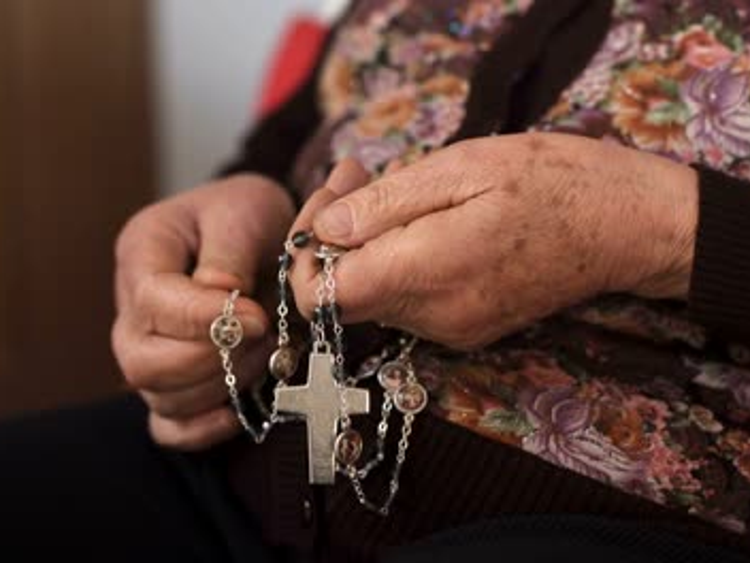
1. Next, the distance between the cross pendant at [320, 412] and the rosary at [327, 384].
approximately 10 mm
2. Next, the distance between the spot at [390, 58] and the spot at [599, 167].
approximately 190 mm
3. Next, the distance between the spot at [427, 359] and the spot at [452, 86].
approximately 138 mm
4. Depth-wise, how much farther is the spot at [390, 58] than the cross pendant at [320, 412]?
approximately 155 mm
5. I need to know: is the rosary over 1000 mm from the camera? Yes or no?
no
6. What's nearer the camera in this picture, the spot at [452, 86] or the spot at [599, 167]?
the spot at [599, 167]
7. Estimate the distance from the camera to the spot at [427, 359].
approximately 607 mm
